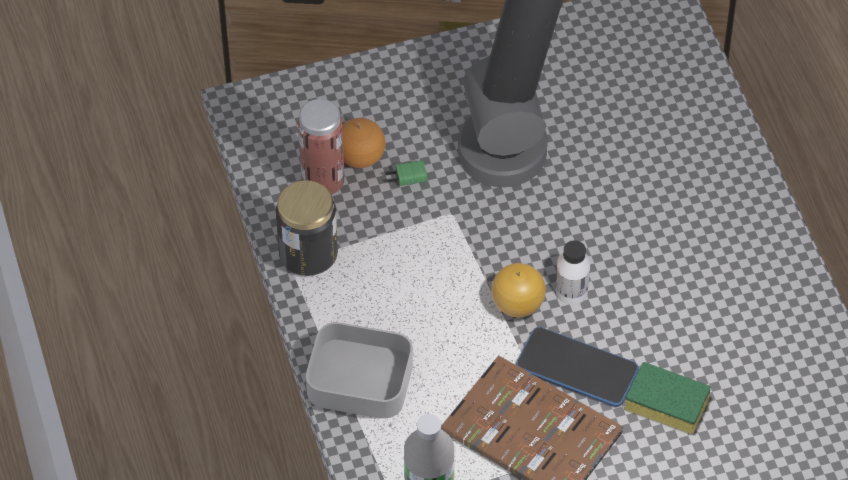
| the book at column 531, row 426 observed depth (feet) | 12.2 |
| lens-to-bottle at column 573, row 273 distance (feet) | 12.4 |
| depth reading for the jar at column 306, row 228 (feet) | 12.4 |
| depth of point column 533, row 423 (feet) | 12.2 |
